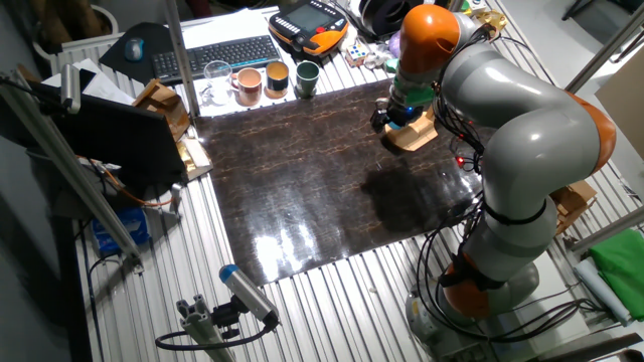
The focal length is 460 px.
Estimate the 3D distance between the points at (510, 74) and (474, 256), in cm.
35.7
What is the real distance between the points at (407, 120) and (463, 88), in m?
0.481
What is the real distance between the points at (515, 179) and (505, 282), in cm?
28.0
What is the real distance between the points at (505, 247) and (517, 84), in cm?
29.7
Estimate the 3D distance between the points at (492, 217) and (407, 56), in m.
0.408
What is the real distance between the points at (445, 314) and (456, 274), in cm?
10.9
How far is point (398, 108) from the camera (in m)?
1.196
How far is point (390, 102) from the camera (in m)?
1.210
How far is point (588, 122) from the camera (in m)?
0.706
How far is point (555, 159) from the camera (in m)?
0.689
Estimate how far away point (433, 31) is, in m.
0.940
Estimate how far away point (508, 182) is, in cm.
71.7
